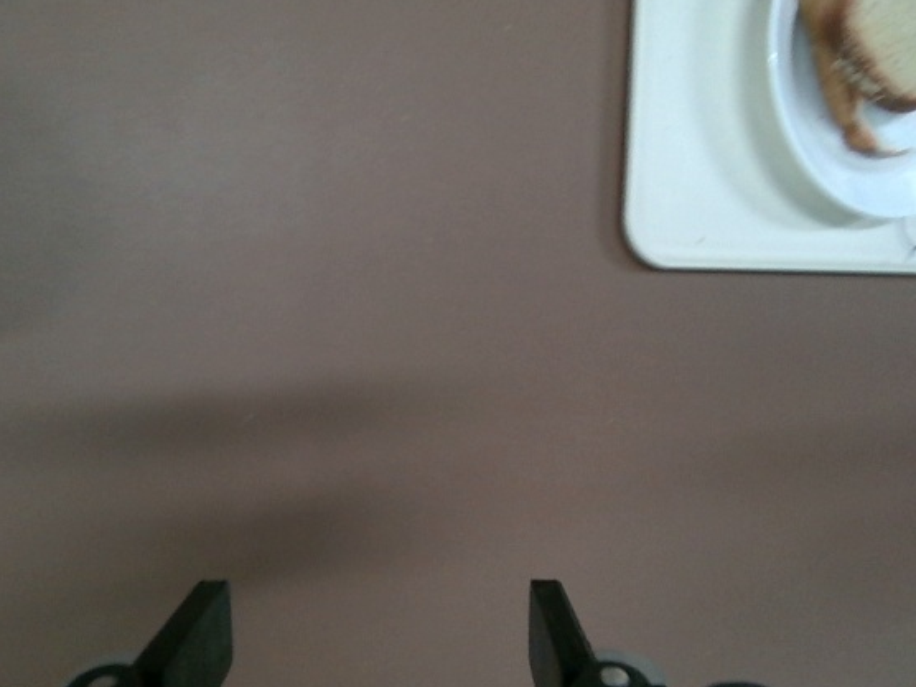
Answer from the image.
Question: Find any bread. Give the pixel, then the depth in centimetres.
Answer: [885, 28], 38.0 cm

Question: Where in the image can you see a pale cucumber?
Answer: This image doesn't seem to have a pale cucumber in it.

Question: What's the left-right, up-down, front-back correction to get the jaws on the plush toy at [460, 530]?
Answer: I can't find the plush toy in this picture.

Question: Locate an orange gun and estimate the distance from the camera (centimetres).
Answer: I don't see an orange gun.

